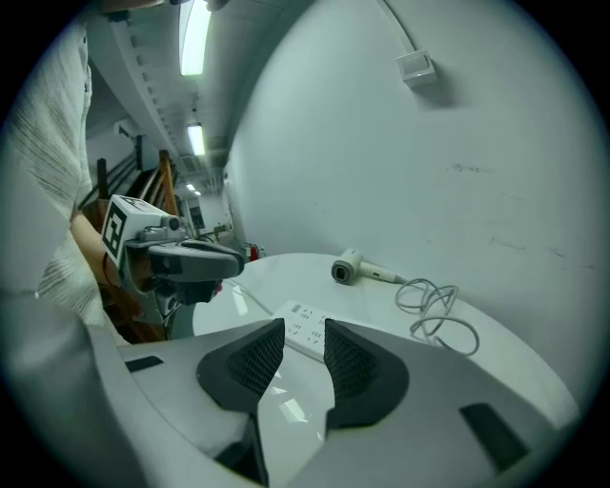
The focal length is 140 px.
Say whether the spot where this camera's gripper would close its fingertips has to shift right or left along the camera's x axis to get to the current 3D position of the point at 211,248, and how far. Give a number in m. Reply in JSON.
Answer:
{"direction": "left", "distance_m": 0.135}

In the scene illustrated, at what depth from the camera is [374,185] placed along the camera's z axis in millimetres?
409

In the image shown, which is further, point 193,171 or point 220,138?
point 193,171

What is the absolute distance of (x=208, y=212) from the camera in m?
3.636

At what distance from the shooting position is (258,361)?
0.073 meters

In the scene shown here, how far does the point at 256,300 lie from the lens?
0.380 m

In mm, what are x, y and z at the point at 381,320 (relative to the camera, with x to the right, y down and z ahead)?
(166, 167, 272)

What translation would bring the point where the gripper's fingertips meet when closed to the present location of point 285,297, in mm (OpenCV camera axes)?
(-50, 97, 281)

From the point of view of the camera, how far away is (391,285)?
0.372 metres

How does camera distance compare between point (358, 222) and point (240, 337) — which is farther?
point (358, 222)

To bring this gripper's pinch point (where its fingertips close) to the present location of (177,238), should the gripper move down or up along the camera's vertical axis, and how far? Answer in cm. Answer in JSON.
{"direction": "up", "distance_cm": 6.1}

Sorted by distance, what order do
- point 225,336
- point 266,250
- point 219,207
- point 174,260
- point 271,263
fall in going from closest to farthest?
point 225,336, point 174,260, point 271,263, point 266,250, point 219,207

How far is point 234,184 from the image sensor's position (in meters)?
2.333

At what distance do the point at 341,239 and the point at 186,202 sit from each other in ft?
14.859

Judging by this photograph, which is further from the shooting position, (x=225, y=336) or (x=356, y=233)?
(x=356, y=233)

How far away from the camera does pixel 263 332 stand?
0.086 m

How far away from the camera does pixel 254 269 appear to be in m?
0.580

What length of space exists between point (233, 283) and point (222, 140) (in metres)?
3.298

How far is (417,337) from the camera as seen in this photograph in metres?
0.210

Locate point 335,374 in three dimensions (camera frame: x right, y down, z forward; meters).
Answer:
(0.021, 0.092, 0.080)

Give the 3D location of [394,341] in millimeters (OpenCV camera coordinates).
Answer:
(49, 54, 64)

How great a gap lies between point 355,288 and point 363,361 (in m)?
0.356

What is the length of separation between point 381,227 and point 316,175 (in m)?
0.373

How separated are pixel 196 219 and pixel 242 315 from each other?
4418mm

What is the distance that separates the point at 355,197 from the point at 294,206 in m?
0.445

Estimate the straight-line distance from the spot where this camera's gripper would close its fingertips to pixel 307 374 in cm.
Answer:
17.5

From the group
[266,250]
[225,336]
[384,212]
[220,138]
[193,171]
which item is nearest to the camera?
[225,336]
